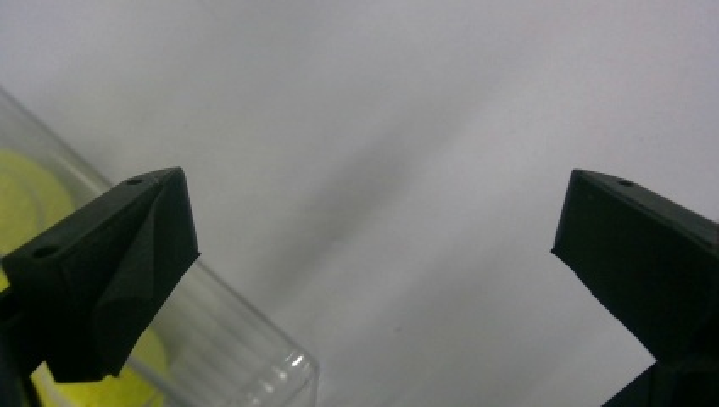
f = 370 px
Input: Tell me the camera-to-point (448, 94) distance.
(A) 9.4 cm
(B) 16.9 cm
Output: B
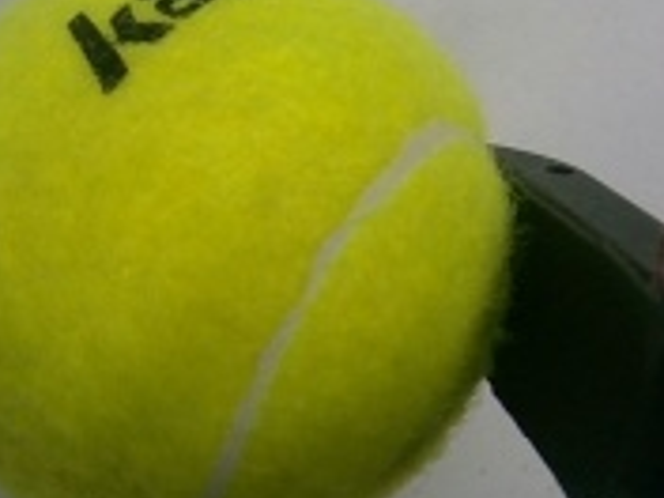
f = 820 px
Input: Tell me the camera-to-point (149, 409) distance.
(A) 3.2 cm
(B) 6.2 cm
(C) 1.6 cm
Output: B
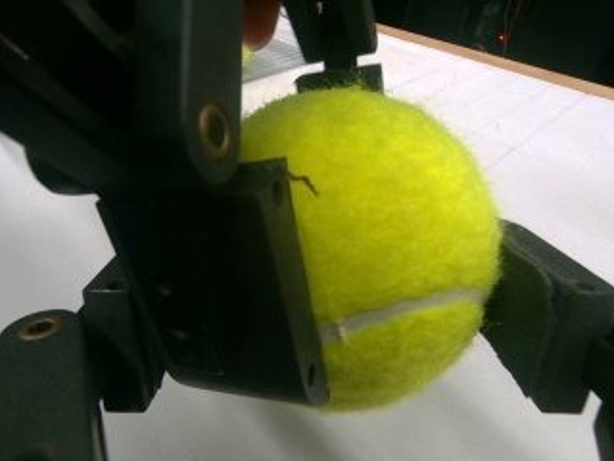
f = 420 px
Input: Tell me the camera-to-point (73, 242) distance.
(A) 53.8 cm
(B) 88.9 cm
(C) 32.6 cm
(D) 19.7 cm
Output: D
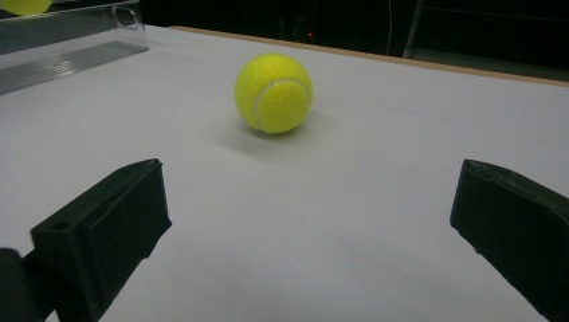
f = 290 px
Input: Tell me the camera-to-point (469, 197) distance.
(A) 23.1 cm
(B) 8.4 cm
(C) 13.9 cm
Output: B
